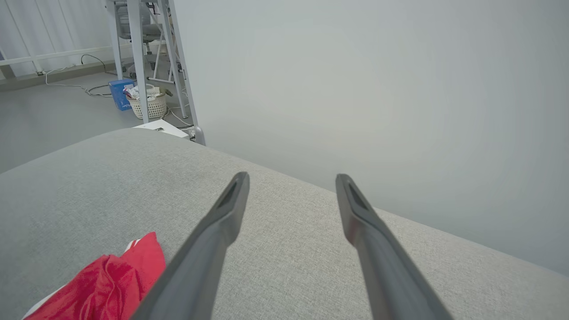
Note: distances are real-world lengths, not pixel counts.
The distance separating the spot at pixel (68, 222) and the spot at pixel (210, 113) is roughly fifty-six centimetres.
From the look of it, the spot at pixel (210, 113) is eighty centimetres from the camera.
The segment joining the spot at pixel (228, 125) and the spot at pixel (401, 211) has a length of sixty centimetres.
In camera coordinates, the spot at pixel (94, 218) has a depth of thirty-two centimetres.
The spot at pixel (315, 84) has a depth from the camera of fifty-three centimetres.
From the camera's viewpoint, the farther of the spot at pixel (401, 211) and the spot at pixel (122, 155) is the spot at pixel (401, 211).
